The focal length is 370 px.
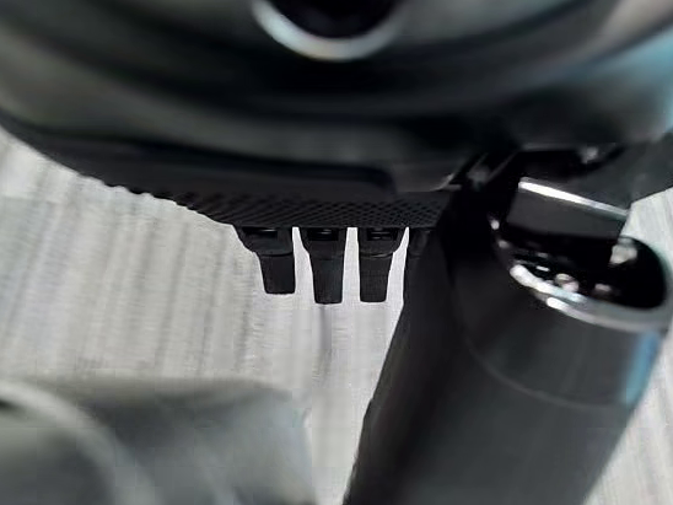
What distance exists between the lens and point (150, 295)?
1.979 ft

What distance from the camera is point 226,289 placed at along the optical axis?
0.62m

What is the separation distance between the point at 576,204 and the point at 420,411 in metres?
0.04

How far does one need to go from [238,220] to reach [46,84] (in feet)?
0.14

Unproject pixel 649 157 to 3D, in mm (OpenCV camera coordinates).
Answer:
(53, -16, 59)

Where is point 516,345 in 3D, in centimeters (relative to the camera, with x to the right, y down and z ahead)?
(2.7, 1.4, 5.3)

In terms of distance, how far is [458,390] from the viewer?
6.0cm

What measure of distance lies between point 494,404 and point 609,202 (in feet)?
0.12

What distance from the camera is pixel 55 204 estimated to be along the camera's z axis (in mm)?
656

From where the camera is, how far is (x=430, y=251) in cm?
6.7

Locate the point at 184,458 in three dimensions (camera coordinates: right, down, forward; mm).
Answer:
(-43, 59, 109)

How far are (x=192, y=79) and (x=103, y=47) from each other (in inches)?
0.53

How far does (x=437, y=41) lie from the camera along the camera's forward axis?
4.8 centimetres

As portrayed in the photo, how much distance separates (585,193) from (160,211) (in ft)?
2.28

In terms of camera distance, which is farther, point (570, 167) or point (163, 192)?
point (163, 192)

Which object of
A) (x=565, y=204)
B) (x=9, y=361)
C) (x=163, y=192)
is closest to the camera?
(x=565, y=204)

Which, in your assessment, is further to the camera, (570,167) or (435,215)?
(435,215)

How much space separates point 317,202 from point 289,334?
1.755 feet

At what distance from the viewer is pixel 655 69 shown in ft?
0.16

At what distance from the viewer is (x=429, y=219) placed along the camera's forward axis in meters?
0.08

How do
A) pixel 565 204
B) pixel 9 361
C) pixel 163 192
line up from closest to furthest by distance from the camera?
pixel 565 204
pixel 163 192
pixel 9 361

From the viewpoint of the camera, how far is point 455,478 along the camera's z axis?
0.07 meters

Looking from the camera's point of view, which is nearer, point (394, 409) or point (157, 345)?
point (394, 409)
